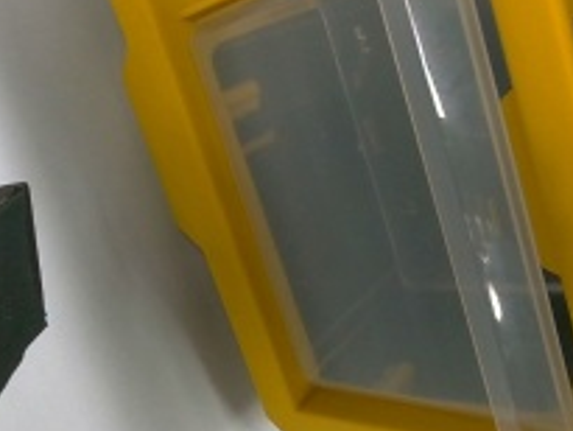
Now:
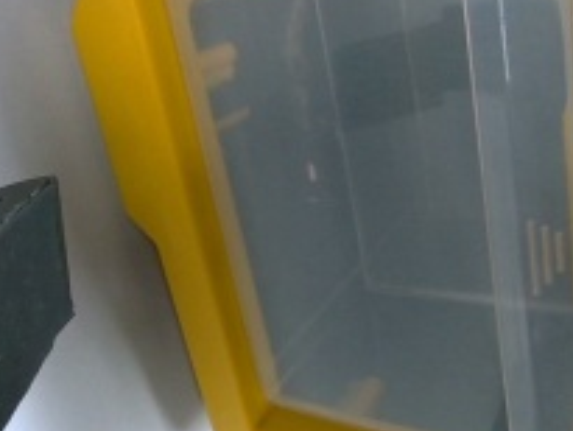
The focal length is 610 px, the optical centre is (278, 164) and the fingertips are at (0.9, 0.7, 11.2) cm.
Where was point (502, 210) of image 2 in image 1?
[447, 202]
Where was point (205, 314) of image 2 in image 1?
[248, 311]
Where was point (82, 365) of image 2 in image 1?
[149, 357]
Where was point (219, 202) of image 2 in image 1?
[251, 212]
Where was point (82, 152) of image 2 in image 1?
[140, 180]
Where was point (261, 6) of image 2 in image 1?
[272, 47]
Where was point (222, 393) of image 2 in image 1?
[268, 378]
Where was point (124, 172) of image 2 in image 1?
[172, 192]
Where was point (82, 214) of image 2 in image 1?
[145, 229]
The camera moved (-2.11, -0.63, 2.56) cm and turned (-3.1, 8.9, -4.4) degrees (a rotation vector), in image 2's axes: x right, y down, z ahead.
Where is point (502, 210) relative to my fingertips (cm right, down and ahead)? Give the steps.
In image 1: (447, 202)
Lens distortion: small
Without the rotation = (447, 202) rotated by (3.1, -8.9, 4.4) degrees = (346, 177)
Disparity in x = 346 - 502 = -156 px
Pixels from centre = 346 - 278 = 68 px
Depth = (focal length * move right - pixels from centre * move ahead) / disparity = (610 * (-2.11) - 68 * 2.56) / (-156) = (-1287.1 - 174.08) / (-156) = -1461.18 / (-156) = 9.4 cm
Right of the camera = (x - centre x) * depth / focal length = (502 - 278) * 9.4 / 610 = 3.5 cm
Down from the camera = (y - centre y) * depth / focal length = (210 - 164) * 9.4 / 610 = 0.7 cm
From the fingertips = (right, down, depth) - fingertips = (3.5, 0.7, 9.4) - (0.9, 0.7, 11.2) = (2.6, 0.0, -1.8) cm
Between the fingers? maybe
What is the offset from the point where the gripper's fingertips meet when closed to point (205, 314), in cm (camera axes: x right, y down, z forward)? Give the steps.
In image 1: (248, 311)
Lens distortion: small
Without the rotation = (248, 311) rotated by (3.1, -8.9, 4.4) degrees = (142, 273)
Disparity in x = 142 - 205 = -63 px
Pixels from centre = 142 - 278 = -136 px
Depth = (focal length * move right - pixels from centre * move ahead) / disparity = (610 * (-2.11) - (-136) * 2.56) / (-63) = (-1287.1 - (-348.16)) / (-63) = -938.94 / (-63) = 14.9 cm
Right of the camera = (x - centre x) * depth / focal length = (205 - 278) * 14.9 / 610 = -1.8 cm
Down from the camera = (y - centre y) * depth / focal length = (314 - 164) * 14.9 / 610 = 3.7 cm
From the fingertips = (right, down, depth) - fingertips = (-1.8, 3.7, 14.9) - (0.9, 0.7, 11.2) = (-2.7, 3.0, 3.7) cm
Between the fingers? no
